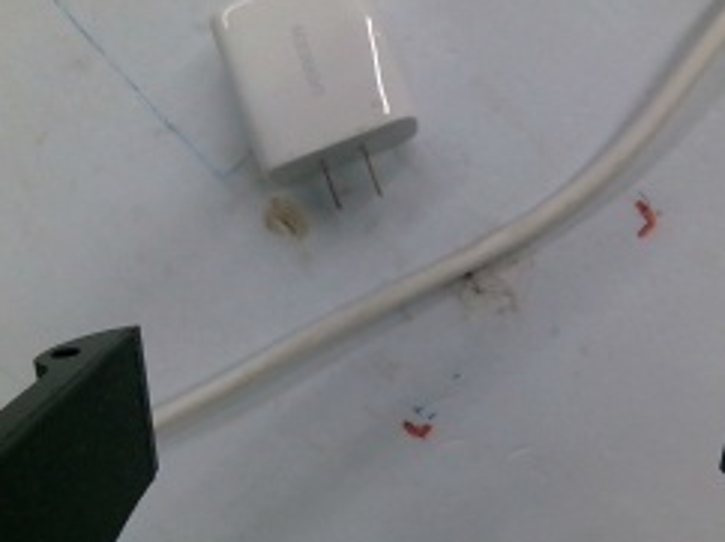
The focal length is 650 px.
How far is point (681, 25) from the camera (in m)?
0.197
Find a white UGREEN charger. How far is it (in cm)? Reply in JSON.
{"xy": [325, 100], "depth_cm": 17.9}
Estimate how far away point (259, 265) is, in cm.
21.0
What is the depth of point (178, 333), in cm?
21.4
